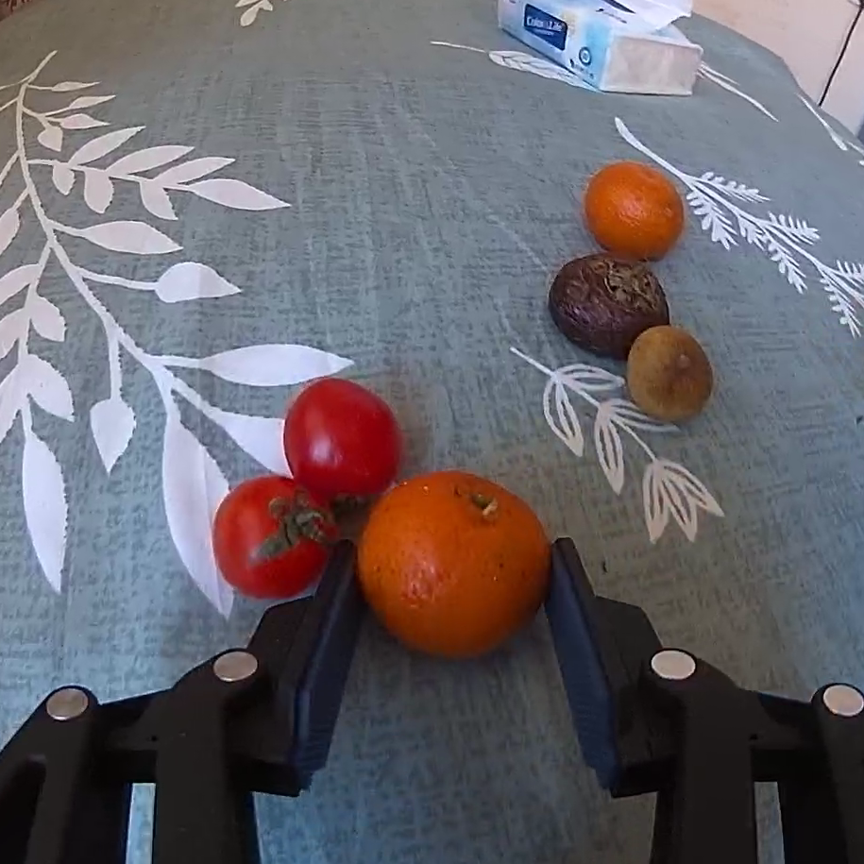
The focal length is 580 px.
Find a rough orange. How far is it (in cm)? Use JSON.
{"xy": [451, 566], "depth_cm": 10.0}
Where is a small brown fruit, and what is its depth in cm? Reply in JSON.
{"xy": [672, 378], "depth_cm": 15.6}
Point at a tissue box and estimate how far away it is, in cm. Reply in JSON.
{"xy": [567, 20], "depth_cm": 30.5}
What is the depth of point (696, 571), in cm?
14.1
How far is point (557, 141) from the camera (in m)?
0.26
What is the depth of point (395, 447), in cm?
13.2
